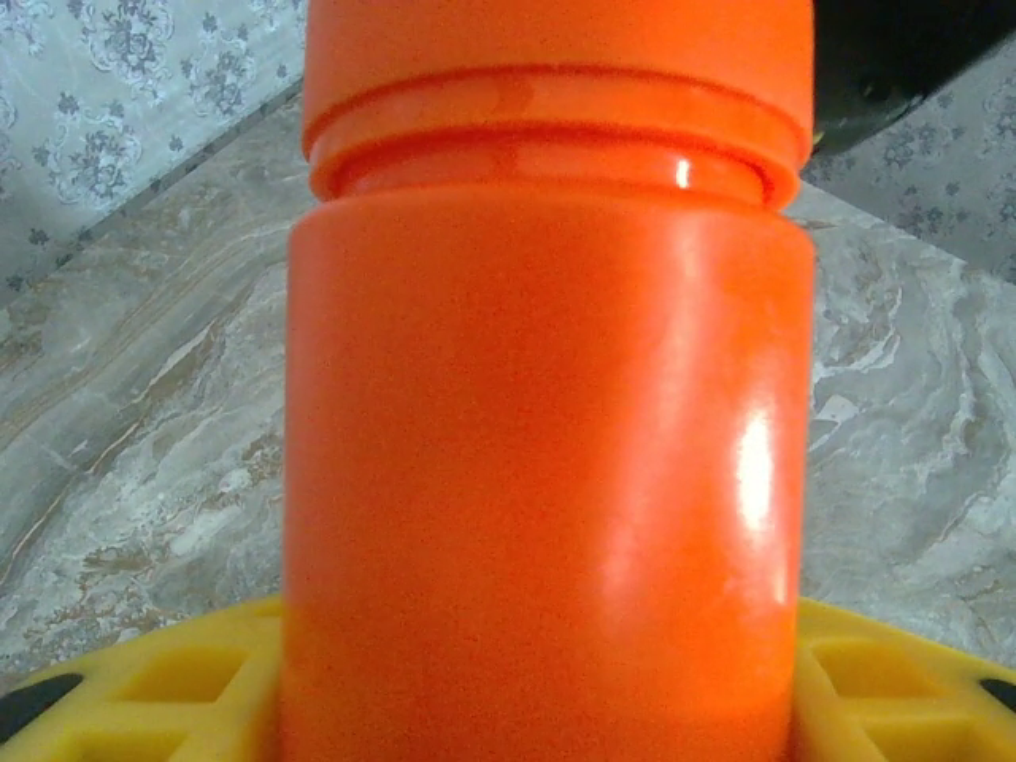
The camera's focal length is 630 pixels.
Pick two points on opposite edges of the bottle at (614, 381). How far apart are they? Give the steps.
Real size ≈ 5.0 cm
Edges: (286, 377), (808, 384)
Size in the image = √((808 - 286)² + (384 - 377)²) = 522 px
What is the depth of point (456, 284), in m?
0.050
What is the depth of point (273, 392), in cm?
38.6
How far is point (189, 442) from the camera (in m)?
0.361
